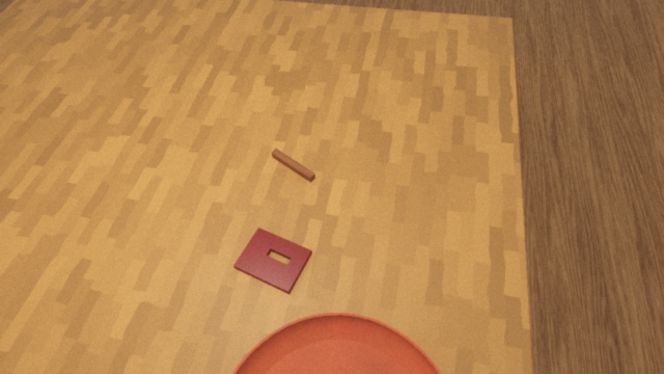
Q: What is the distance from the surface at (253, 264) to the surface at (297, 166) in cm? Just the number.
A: 16.4
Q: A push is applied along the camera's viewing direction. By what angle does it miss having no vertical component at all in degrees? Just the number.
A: 55
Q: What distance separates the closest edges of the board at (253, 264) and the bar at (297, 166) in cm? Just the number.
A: 10.2
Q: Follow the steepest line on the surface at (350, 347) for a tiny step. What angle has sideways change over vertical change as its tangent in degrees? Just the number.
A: 90
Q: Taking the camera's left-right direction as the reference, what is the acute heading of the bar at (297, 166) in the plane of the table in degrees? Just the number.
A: 39
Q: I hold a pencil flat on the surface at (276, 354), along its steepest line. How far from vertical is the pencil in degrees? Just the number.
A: 64
